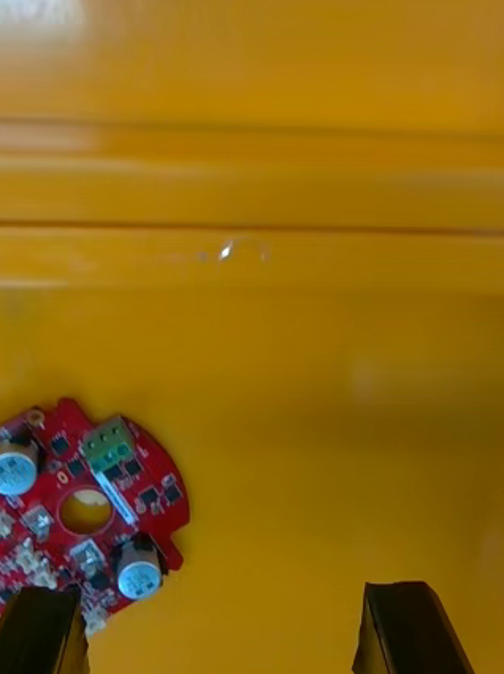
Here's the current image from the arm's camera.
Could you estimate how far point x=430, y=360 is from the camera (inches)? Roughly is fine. 9 in
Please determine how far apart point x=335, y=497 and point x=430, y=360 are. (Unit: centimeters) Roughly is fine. 7 cm
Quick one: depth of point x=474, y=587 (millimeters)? 278 mm
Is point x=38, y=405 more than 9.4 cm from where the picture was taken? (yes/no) Yes
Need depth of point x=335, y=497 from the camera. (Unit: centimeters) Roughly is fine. 25 cm
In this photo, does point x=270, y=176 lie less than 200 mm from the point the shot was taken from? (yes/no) Yes
